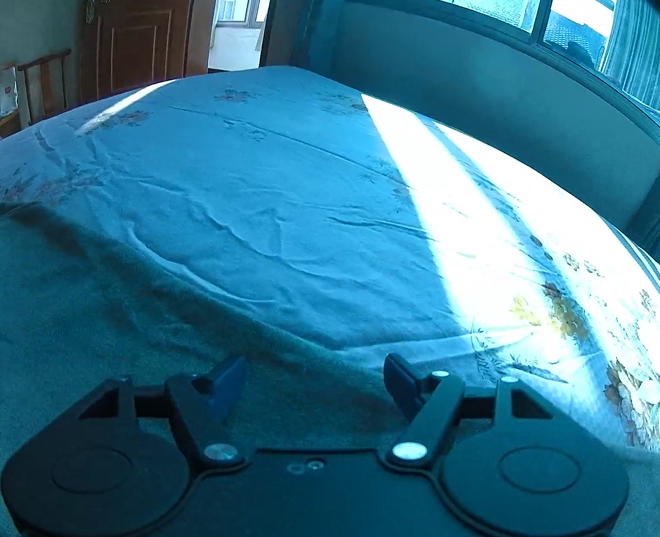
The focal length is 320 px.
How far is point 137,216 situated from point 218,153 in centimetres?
15.6

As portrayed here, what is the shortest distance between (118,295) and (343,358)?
0.148m

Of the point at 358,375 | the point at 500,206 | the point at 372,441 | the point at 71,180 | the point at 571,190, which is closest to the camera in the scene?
the point at 372,441

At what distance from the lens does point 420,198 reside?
1.206ft

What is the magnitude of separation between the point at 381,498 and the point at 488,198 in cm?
47.5

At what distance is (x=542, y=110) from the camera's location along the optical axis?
93.5 cm

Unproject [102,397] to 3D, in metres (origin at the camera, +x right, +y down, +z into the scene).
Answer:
(-0.066, 0.037, 0.070)

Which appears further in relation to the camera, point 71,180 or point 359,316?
point 71,180

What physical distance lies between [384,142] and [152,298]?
45.1 centimetres

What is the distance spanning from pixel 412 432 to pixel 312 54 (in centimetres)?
145.3

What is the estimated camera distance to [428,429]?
0.064 m

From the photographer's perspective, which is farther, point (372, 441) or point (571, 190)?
point (571, 190)

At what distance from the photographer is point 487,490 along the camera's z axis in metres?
0.042

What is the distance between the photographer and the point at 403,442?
6.0 cm

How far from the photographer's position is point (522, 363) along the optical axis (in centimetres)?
20.6

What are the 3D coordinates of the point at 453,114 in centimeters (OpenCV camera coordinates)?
(50.0, -62.5, 111.7)

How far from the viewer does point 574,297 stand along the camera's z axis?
0.292 metres

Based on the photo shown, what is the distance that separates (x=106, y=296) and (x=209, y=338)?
0.081 meters

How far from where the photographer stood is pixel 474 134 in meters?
1.114

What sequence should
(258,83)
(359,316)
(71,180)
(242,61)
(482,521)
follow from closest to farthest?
(482,521) < (359,316) < (71,180) < (258,83) < (242,61)

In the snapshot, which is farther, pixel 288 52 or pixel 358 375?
pixel 288 52

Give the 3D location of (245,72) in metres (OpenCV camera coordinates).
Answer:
(-0.242, -0.584, 0.798)

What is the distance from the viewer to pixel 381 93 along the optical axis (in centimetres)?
121.7
